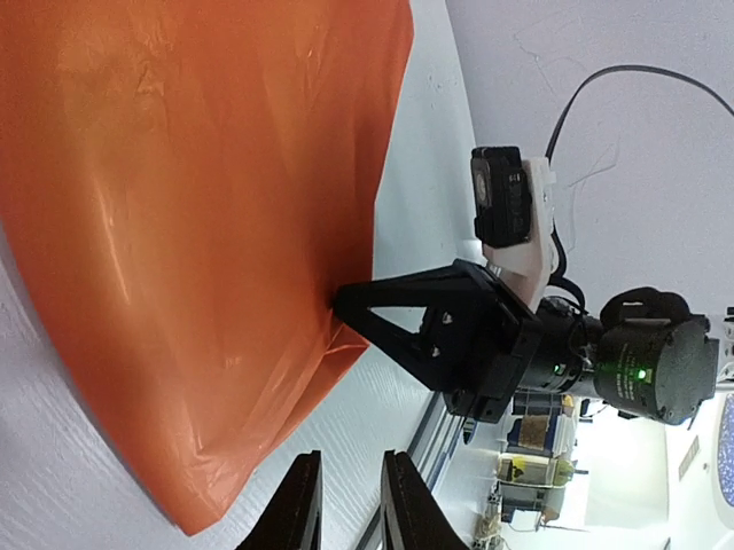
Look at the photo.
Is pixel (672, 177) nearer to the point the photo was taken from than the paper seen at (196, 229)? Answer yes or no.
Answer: no
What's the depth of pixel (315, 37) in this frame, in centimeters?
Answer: 19.2
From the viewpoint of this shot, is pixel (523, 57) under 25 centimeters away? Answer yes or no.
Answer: no
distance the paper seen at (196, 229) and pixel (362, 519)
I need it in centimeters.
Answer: 26.2
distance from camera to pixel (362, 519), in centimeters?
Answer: 27.1
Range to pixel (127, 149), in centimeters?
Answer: 11.1
